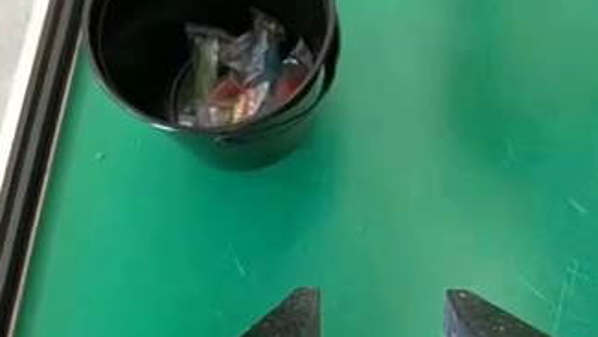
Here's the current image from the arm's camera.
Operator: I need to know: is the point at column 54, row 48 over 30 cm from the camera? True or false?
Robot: true
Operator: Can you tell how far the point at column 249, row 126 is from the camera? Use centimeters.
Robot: about 33.0 cm
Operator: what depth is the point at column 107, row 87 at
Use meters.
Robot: about 0.339 m
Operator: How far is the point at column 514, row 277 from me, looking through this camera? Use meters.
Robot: about 0.399 m
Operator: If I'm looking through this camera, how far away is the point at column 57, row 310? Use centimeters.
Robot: about 42.0 cm
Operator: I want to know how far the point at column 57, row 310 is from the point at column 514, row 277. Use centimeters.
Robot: about 31.9 cm
